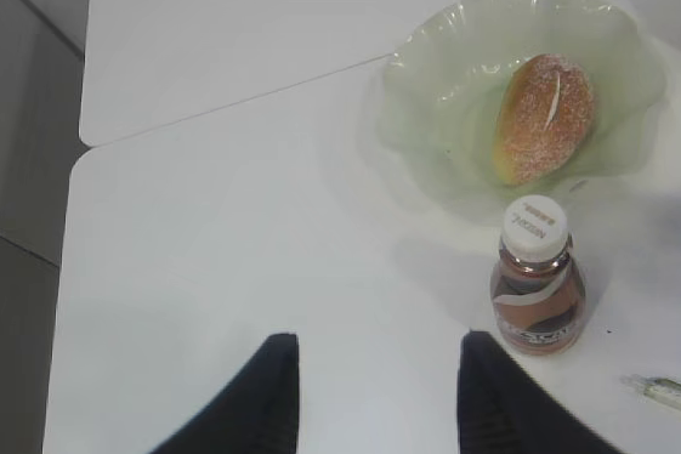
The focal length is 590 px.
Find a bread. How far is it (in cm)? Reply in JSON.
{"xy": [548, 109], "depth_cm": 44.0}
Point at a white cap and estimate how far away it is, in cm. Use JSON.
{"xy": [533, 234], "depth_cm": 29.1}
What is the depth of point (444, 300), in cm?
46.1
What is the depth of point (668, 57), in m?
0.509
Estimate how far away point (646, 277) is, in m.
0.431
